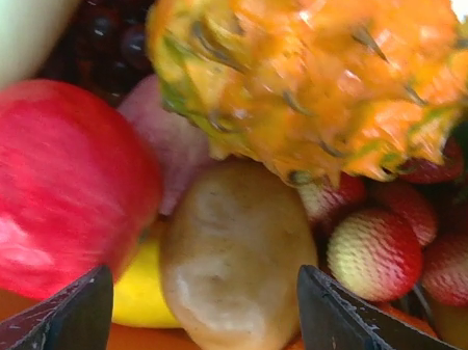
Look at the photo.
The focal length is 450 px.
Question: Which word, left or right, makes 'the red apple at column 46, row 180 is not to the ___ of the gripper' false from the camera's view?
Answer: left

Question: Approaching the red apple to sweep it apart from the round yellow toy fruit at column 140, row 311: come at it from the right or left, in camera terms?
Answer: right

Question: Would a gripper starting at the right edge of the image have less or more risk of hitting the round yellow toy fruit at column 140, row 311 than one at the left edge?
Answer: less

